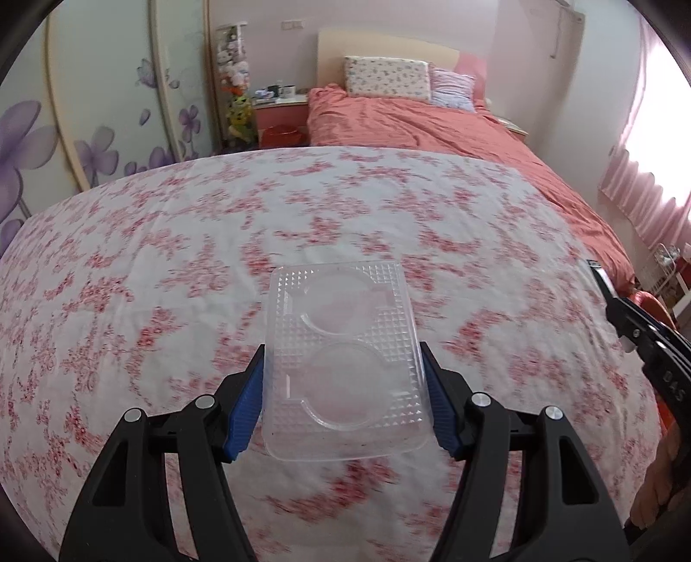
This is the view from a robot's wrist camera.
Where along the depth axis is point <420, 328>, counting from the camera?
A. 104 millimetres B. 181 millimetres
B. 181 millimetres

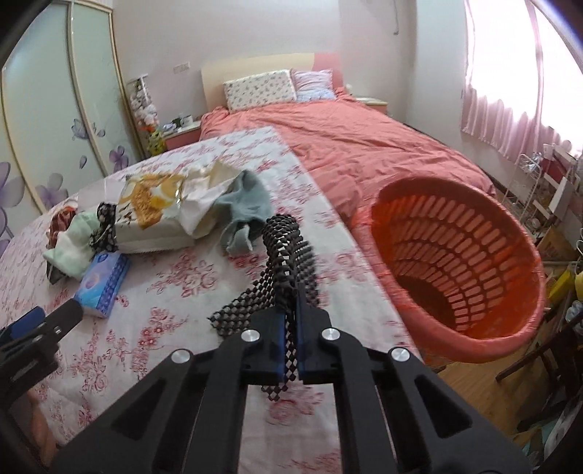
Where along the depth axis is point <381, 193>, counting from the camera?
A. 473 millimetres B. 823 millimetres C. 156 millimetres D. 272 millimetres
D. 272 millimetres

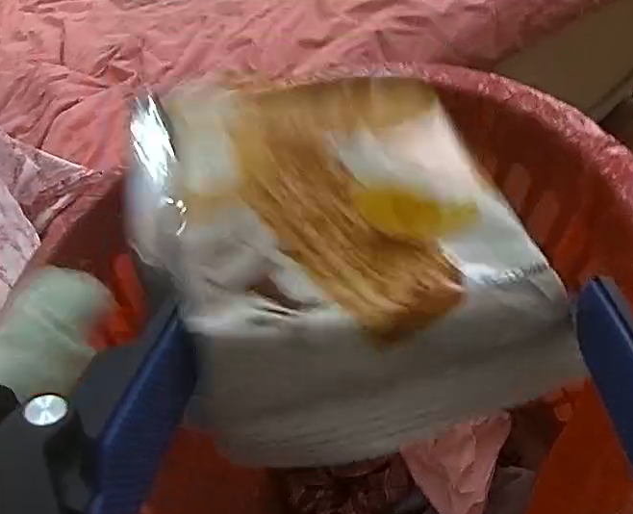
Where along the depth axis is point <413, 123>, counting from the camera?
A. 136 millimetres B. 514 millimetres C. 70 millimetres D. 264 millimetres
A. 136 millimetres

